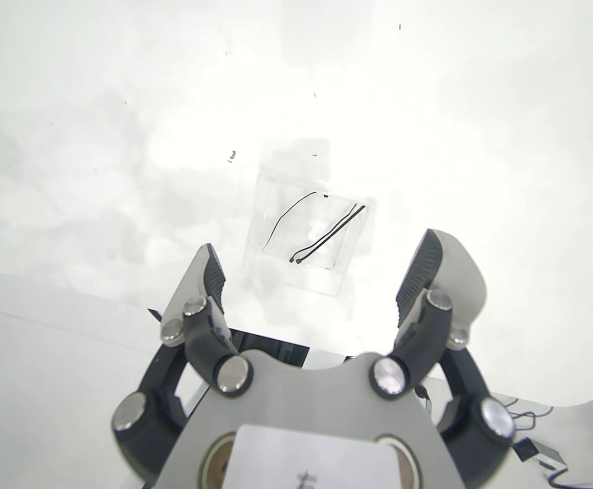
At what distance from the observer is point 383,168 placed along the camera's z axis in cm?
19.0

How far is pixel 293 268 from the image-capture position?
230 millimetres

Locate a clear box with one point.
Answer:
(299, 260)

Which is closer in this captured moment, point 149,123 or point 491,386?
point 149,123

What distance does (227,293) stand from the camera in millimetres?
247

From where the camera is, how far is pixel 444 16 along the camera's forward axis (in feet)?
0.496

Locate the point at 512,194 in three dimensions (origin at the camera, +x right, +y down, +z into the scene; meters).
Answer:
(0.183, -0.031, 0.191)

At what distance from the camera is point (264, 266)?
9.12 inches

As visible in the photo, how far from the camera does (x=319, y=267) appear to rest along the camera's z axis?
22.8cm

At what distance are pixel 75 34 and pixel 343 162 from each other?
0.807 ft

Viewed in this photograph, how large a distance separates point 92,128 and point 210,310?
0.234 meters

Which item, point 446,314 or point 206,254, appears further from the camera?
point 206,254

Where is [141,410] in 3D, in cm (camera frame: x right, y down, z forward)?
(-5.0, 5.2, 5.9)

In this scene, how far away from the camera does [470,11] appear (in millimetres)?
149

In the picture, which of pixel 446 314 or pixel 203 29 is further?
pixel 203 29

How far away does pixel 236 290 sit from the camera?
0.245 metres

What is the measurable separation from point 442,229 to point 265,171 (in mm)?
184

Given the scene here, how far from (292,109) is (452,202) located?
0.171 m
